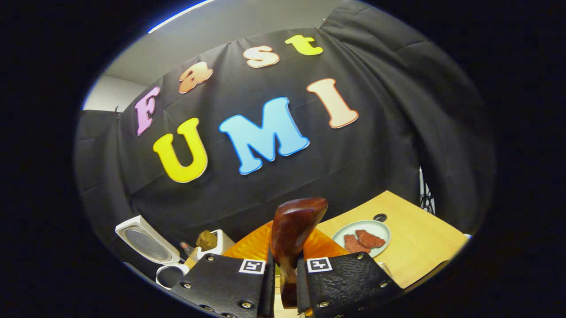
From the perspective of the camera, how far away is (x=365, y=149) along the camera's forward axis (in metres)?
0.623

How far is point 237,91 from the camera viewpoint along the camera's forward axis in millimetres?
607

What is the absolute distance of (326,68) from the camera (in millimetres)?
614

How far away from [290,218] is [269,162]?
1.890 ft

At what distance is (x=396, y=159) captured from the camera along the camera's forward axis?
0.588m

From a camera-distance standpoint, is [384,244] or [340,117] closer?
[384,244]

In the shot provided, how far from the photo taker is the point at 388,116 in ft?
1.902

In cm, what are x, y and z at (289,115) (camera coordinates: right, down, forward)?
(2.5, -24.5, 62.9)

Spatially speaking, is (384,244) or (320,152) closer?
(384,244)

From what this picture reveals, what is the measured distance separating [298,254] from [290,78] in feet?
2.552

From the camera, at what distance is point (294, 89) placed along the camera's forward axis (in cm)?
62.2

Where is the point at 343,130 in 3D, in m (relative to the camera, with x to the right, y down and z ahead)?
(0.283, -0.170, 0.627)

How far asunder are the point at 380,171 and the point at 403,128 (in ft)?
0.991

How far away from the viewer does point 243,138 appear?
2.052 feet

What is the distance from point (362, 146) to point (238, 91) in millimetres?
690

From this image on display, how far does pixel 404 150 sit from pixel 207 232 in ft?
3.342

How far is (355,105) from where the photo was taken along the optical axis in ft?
2.027

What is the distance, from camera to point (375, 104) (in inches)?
23.90

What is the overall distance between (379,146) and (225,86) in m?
0.872

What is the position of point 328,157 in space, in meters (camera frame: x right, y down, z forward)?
(0.206, -0.025, 0.637)

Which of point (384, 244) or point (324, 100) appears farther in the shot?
point (324, 100)
